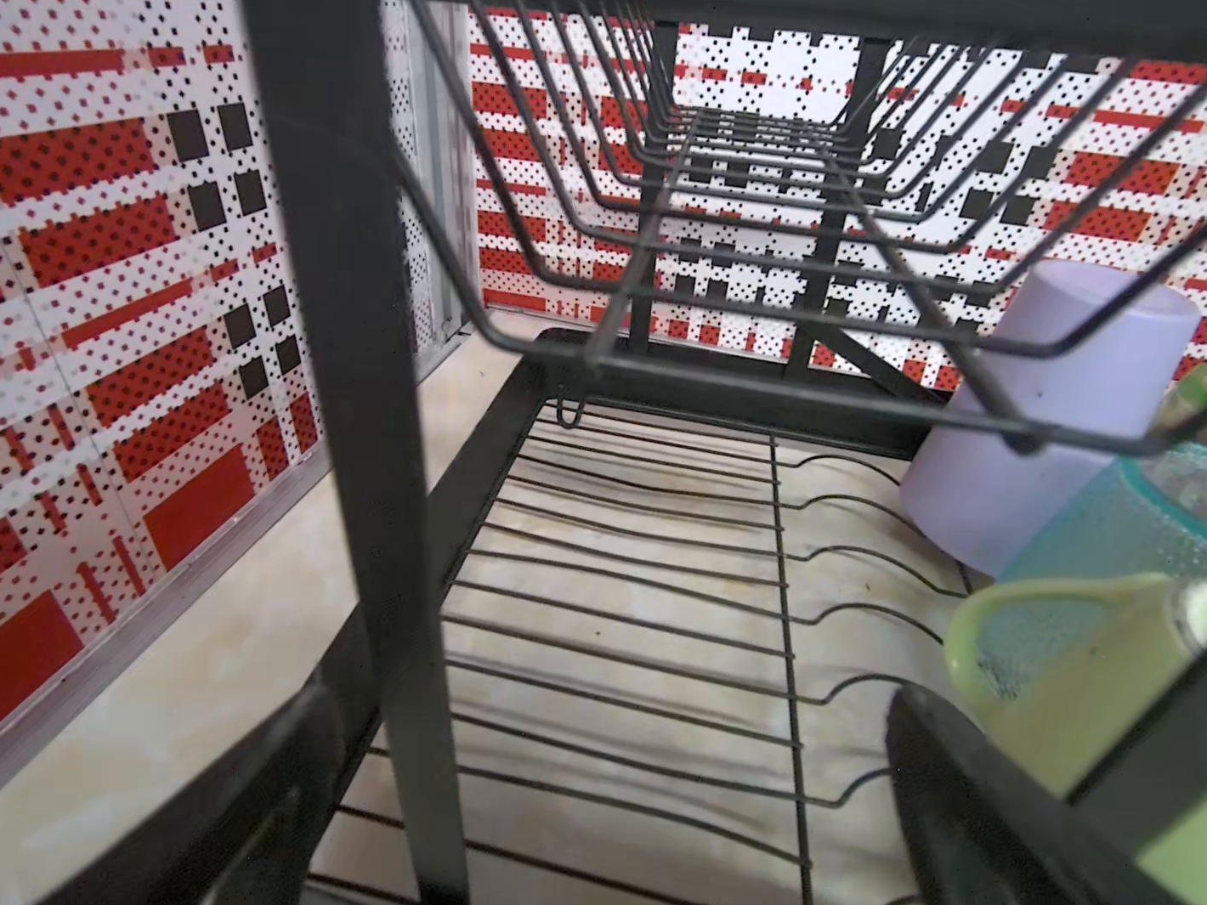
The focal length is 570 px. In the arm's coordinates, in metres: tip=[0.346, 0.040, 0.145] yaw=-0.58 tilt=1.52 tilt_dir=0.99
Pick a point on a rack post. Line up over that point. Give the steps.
Rack post: pixel (393, 509)
Where the gripper would land: below the image
Offset right in the image ≈ -0.030 m
Offset up in the image ≈ -0.002 m
Image right, in the arm's axes = (cos(yaw), sin(yaw)) = (cos(-0.58), sin(-0.58)) = (0.836, -0.548)
Image up, in the arm's axes = (-sin(yaw), cos(yaw)) = (0.548, 0.836)
Move = offset right × image right + offset up × image up = -0.030 × (0.836, -0.548) + (-0.002) × (0.548, 0.836) = (-0.026, 0.015) m
New position = tip + move = (0.346, 0.040) + (-0.026, 0.015) = (0.320, 0.055) m
Length of the move = √((-0.026)² + 0.015²) = 0.030 m
Lined up before moving (within 0.02 m)? 0.030 ≥ 0.02, so no
